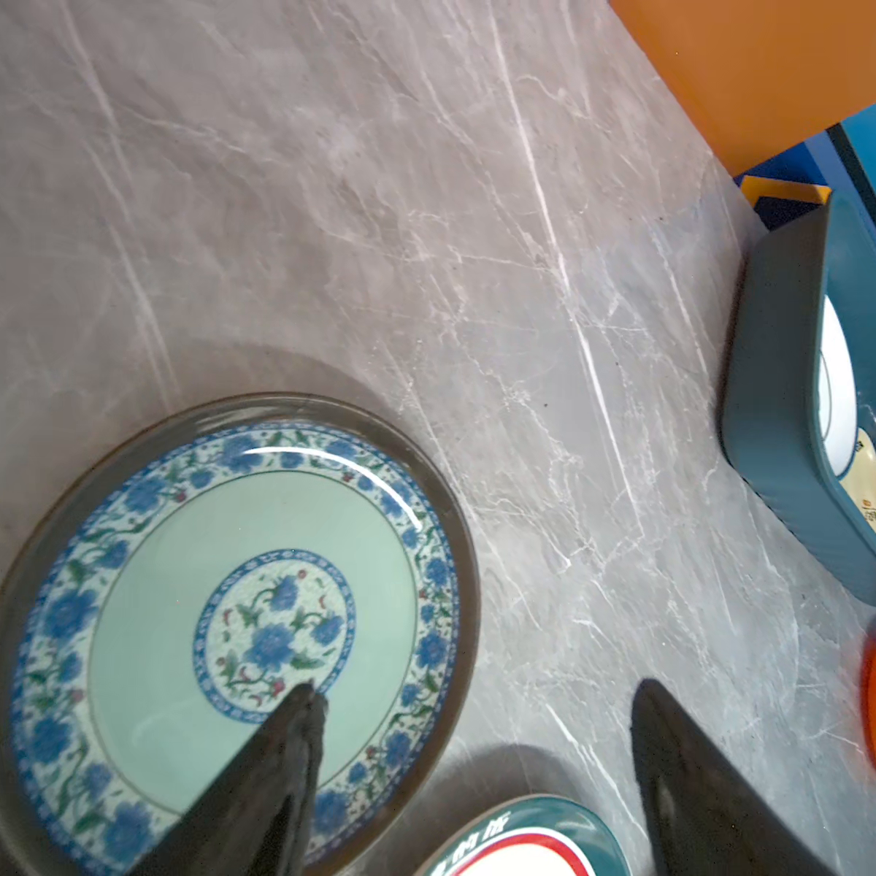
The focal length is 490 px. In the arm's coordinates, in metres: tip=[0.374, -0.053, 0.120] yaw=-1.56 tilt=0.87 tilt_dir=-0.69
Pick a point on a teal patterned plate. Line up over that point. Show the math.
Teal patterned plate: at (250, 606)
Spot straight below the gripper: (295, 621)
Offset right in the picture: about -0.015 m
Offset up in the picture: about 0.006 m
Picture right, in the arm's axes = (cos(yaw), sin(yaw)) = (cos(-1.56), sin(-1.56)) = (0.011, -1.000)
Picture up, in the arm's axes = (-sin(yaw), cos(yaw)) = (1.000, 0.011)
Move = offset right * picture right + offset up * picture up = -0.015 * (0.011, -1.000) + 0.006 * (1.000, 0.011) = (0.006, 0.015) m
New position = tip + move = (0.374, -0.053) + (0.006, 0.015) = (0.380, -0.038) m
Distance to move = sqrt(0.006^2 + 0.015^2) = 0.016 m
Already lined up (within 0.02 m)? 0.016 < 0.02, so yes
